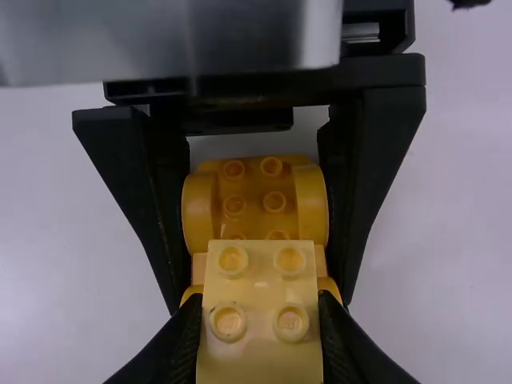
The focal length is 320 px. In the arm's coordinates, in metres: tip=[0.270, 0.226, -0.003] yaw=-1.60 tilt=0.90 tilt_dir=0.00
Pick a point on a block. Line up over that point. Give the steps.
Block: at (260, 307)
Going straight down, the gripper lands at: (259, 310)
Offset right in the picture ~ 0.001 m
Offset up in the picture ~ -0.001 m
Picture right, in the arm's axes = (cos(yaw), sin(yaw)) = (cos(-1.60), sin(-1.60)) = (-0.029, -1.000)
Picture up, in the arm's axes = (-sin(yaw), cos(yaw)) = (1.000, -0.029)
Move = offset right * picture right + offset up * picture up = 0.001 * (-0.029, -1.000) + (-0.001) * (1.000, -0.029) = (-0.001, -0.001) m
New position = tip + move = (0.270, 0.226) + (-0.001, -0.001) = (0.269, 0.225) m
Distance to move = sqrt((-0.001)**2 + (-0.001)**2) = 0.001 m
Lined up before the move (within 0.02 m)? 0.001 < 0.02, so yes
